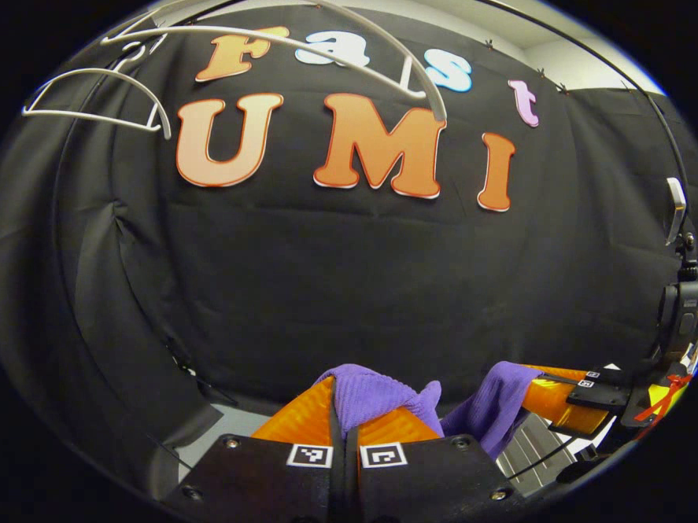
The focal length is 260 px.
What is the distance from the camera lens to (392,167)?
64.5 cm

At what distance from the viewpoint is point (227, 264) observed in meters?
0.683

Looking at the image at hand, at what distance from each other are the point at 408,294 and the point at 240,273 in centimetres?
51.6

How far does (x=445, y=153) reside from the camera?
636 mm

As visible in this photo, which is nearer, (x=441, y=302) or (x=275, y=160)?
(x=275, y=160)

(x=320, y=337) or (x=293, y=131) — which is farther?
(x=320, y=337)

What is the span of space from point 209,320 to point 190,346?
0.627ft

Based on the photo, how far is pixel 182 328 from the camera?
0.744 meters

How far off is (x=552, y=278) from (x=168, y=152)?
1.351 meters

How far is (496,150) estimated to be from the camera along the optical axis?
0.618m

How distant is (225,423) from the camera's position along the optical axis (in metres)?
0.723

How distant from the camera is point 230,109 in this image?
0.529m

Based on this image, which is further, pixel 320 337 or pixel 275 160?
pixel 320 337

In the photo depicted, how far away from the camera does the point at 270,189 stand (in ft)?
2.061

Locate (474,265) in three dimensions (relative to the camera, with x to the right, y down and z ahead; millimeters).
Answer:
(405, 15, 744)

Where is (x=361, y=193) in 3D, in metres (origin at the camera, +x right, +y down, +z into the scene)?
(0.034, -0.211, 0.660)

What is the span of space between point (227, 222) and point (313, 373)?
64.4 cm

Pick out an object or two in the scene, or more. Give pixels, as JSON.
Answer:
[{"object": "pale floor", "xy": [204, 432]}, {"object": "larger hanger", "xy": [435, 104]}, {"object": "smaller hanger", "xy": [92, 112]}]
